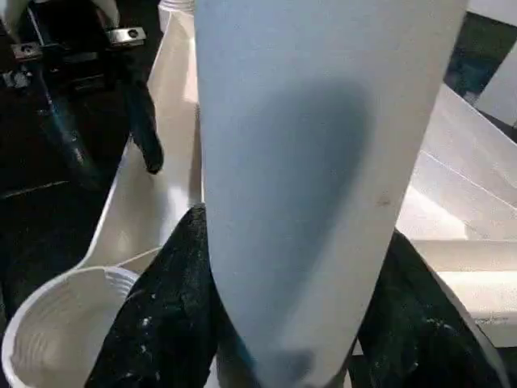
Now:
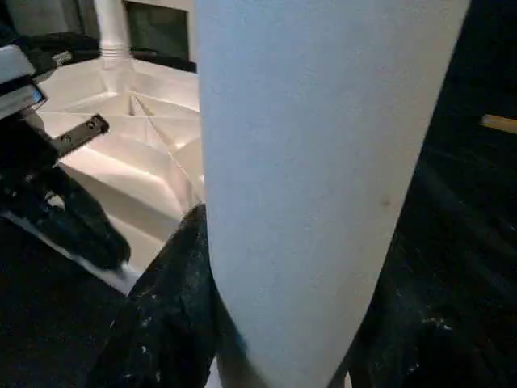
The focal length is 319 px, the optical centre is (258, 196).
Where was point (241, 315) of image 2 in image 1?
moved
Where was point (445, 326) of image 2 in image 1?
on the gripper
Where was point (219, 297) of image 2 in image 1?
on the gripper
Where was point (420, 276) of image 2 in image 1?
on the gripper
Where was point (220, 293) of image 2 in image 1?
on the gripper
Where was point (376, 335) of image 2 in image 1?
on the gripper
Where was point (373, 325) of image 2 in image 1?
on the gripper
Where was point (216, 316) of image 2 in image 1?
on the gripper
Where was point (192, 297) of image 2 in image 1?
on the gripper
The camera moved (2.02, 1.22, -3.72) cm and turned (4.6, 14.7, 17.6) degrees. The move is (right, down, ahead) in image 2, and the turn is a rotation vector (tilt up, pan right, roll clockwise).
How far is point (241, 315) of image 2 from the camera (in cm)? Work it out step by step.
Match in image 1: it moved, so can't triangulate
Depth by eye: about 6.8 cm
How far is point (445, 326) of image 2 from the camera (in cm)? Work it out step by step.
Match in image 1: it moves with the camera, so can't triangulate
Depth by eye: about 5.3 cm
